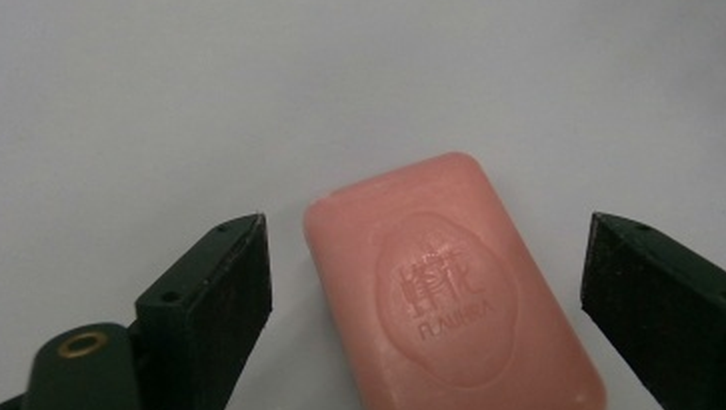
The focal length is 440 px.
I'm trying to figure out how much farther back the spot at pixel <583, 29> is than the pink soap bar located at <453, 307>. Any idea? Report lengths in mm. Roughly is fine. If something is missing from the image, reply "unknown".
76 millimetres
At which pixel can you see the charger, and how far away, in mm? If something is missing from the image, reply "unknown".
unknown
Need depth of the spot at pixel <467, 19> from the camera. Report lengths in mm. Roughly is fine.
182 millimetres
